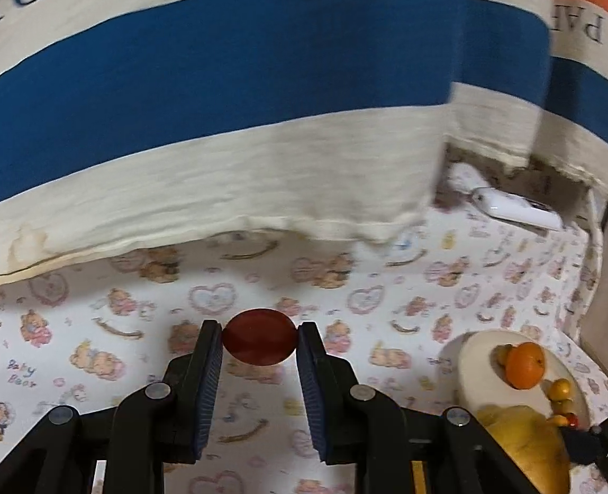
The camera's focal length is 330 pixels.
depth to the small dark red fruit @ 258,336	0.12 m
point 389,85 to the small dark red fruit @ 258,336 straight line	0.10 m
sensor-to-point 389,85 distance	0.10 m
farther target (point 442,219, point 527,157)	Point 442,219
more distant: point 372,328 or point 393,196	Point 372,328
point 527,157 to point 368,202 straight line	0.17 m
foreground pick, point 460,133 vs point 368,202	Point 368,202
